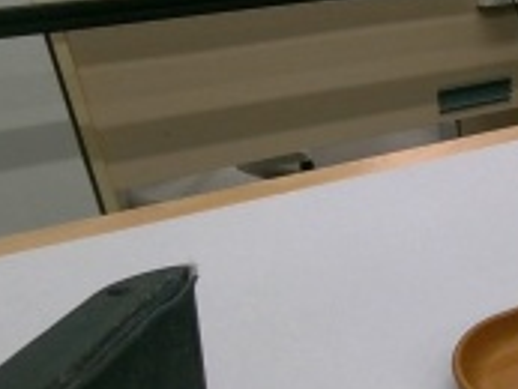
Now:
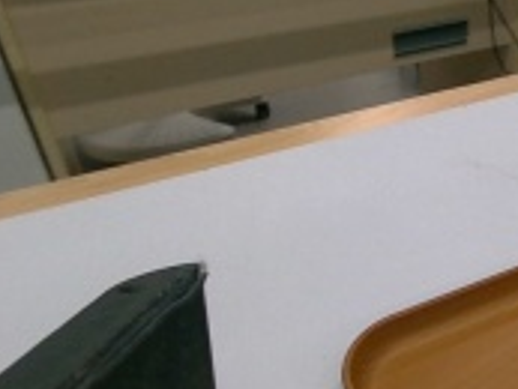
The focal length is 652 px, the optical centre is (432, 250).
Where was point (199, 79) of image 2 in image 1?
[251, 134]
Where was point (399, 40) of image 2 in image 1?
[444, 97]
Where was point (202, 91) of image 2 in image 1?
[252, 145]
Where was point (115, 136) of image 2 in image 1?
[166, 189]
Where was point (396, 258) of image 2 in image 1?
[487, 269]
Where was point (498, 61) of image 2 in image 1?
out of view
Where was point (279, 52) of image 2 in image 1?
[329, 108]
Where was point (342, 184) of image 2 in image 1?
[421, 204]
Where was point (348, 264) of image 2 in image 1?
[439, 275]
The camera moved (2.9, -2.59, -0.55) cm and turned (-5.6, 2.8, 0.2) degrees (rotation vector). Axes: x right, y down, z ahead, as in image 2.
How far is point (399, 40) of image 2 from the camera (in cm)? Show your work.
Match in image 1: (444, 97)
Lens distortion: small
Without the rotation = (444, 97) rotated by (5.6, -2.8, -0.2) degrees = (411, 28)
Parallax in x = 411 - 399 = 12 px
Pixels from centre = 411 - 432 = -21 px
Depth = (focal length × move right - pixels from centre × move ahead) / parallax = (652 × 2.9 - (-21) × (-0.55)) / 12 = (1890.8 - 11.55) / 12 = 1879.25 / 12 = 156.6 cm
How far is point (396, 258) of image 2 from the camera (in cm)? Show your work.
Match in image 1: (487, 269)
Lens distortion: small
Without the rotation = (487, 269) rotated by (5.6, -2.8, -0.2) degrees = (455, 205)
Parallax in x = 455 - 396 = 59 px
Pixels from centre = 455 - 432 = 23 px
Depth = (focal length × move right - pixels from centre × move ahead) / parallax = (652 × 2.9 - 23 × (-0.55)) / 59 = (1890.8 - (-12.65)) / 59 = 1903.45 / 59 = 32.3 cm
